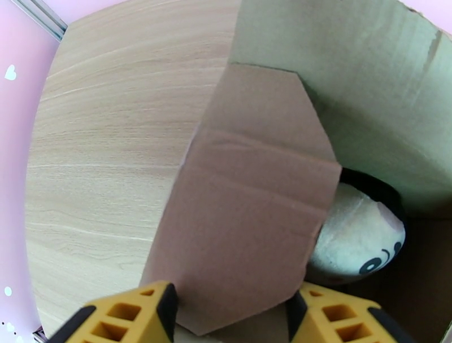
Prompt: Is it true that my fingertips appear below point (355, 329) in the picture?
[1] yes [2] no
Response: [2] no

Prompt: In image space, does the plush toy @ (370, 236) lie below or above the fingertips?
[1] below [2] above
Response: [2] above

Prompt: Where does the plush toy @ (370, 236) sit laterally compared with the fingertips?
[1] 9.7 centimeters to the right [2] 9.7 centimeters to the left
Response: [1] 9.7 centimeters to the right

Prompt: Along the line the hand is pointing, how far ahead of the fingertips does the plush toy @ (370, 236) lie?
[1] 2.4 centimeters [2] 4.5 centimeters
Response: [2] 4.5 centimeters

